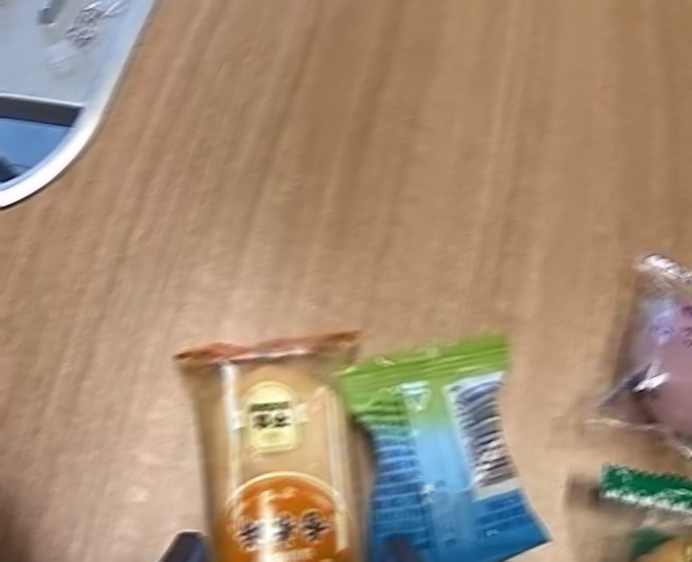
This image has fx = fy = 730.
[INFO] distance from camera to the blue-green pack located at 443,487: 17.6 centimetres
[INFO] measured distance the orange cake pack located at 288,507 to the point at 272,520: 0.5 centimetres
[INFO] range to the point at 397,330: 21.1 centimetres
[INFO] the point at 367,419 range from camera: 18.3 centimetres
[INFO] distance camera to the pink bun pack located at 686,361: 19.2 centimetres
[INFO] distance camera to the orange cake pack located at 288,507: 16.5 centimetres
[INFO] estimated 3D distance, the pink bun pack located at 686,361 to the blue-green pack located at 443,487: 8.1 centimetres
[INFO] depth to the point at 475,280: 22.0 centimetres
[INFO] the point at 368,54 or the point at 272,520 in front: The point at 272,520
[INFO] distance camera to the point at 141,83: 23.8 centimetres
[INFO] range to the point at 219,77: 24.1 centimetres
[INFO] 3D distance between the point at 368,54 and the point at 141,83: 8.0 centimetres
